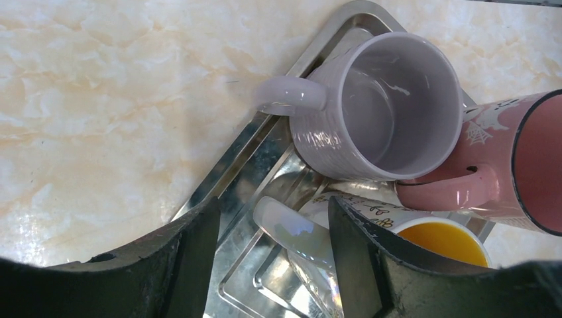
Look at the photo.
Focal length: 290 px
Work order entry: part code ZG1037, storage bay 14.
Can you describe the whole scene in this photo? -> Three mugs, one lilac, one pink and one pale with a yellow inside, are crowded together on a shiny metal tray. The tray rests on a cream surface with a marbled pattern. Dark gripper fingers reach in from the bottom edge.
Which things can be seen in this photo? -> A lilac mug, a pink mug, a pale mug with a yellow inside, a metal tray, a marbled surface and dark gripper fingers.
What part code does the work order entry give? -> The part code is ZG1037.
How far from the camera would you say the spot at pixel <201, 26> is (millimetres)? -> 229 mm
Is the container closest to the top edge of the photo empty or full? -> It is empty.
